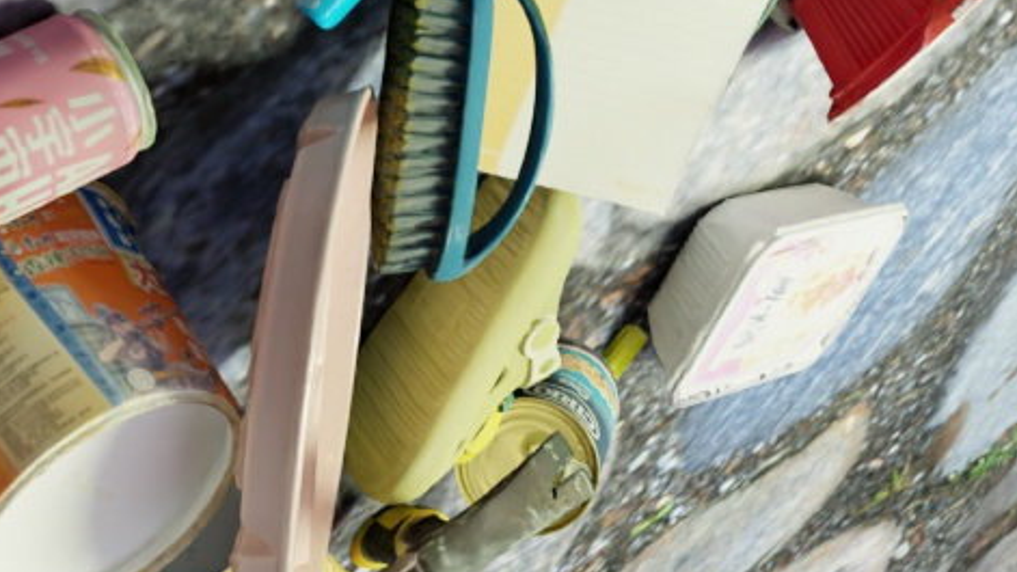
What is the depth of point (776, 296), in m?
1.191
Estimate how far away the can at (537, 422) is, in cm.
106.4
